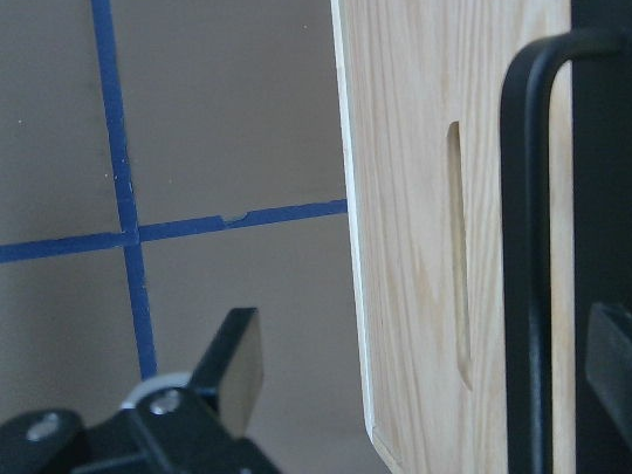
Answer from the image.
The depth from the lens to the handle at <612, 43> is 6 inches.
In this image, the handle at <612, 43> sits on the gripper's right.
